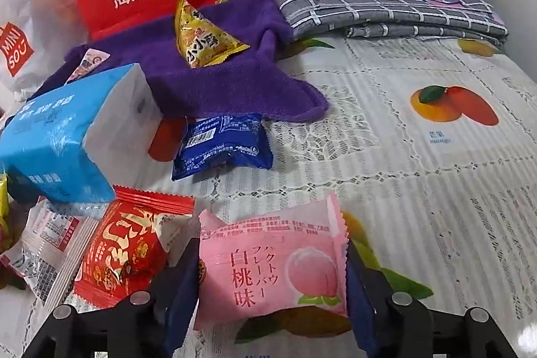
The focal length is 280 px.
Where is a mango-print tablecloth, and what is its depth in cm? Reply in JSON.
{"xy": [467, 205], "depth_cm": 12.6}
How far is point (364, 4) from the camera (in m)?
0.261
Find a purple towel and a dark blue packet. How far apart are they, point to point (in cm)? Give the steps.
Purple towel: at (219, 75), depth ≈ 18.8 cm
Dark blue packet: at (219, 147), depth ≈ 15.4 cm
Gap in the image plane ≈ 5.6 cm
Depth gap = 18.8 - 15.4 = 3.4 cm
Distance = √(gap in the image plane² + depth gap²) = √(5.6² + 3.4²) = 6.6 cm
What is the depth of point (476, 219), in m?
0.120
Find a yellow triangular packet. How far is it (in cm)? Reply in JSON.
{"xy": [202, 41], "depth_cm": 24.8}
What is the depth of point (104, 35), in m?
0.355
